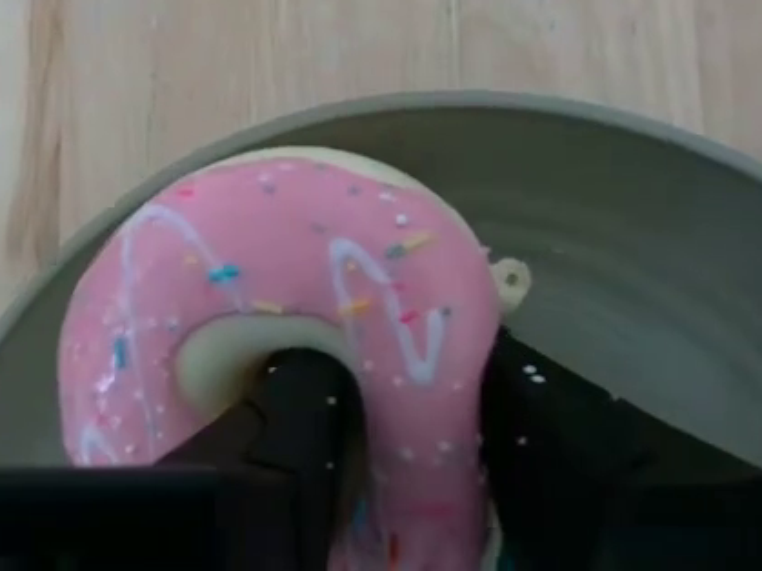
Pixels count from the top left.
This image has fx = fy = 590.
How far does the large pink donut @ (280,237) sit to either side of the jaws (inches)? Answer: Something like 0.8 in left.
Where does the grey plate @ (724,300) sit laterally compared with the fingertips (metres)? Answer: Estimate: 0.058 m right.
